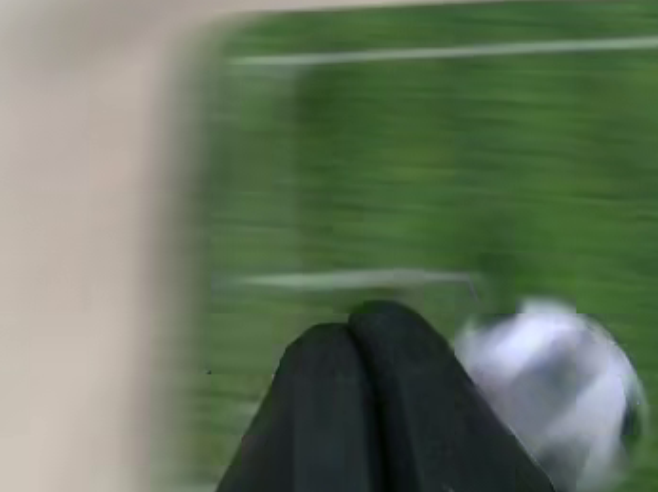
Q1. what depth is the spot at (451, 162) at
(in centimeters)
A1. 14.1

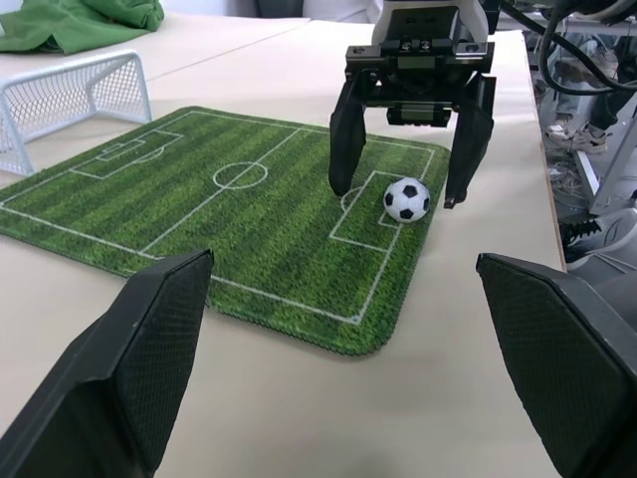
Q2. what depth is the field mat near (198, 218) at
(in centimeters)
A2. 20.4

